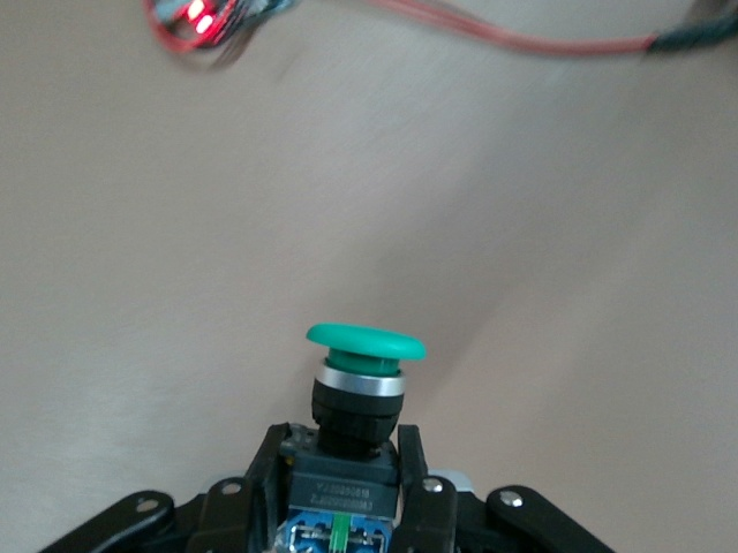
Q: Find the distance between the green-capped button near (364, 341) and the camera. Use centimetres.
A: Roughly 13.3 centimetres
Q: Pixel (55, 425) further away than pixel (595, 422)?
A: Nope
Q: what depth is pixel (205, 470) at
Use centimetres.
A: Roughly 22.0 centimetres
Q: Estimate how far from the lens pixel (661, 150) is. Use centimetres.
A: Roughly 24.4 centimetres
Q: I'd like the distance from the camera to pixel (200, 392). Use centimetres.
A: Roughly 21.9 centimetres
Q: Straight-line distance, the green-capped button near (364, 341) to pixel (263, 150)? Use centimetres.
A: Roughly 12.9 centimetres
Q: What is the Euclidean distance between pixel (205, 470) and pixel (200, 392)? Use centimetres.
A: Roughly 3.9 centimetres
Q: distance from camera to pixel (442, 202)? Use centimetres.
A: Roughly 23.0 centimetres
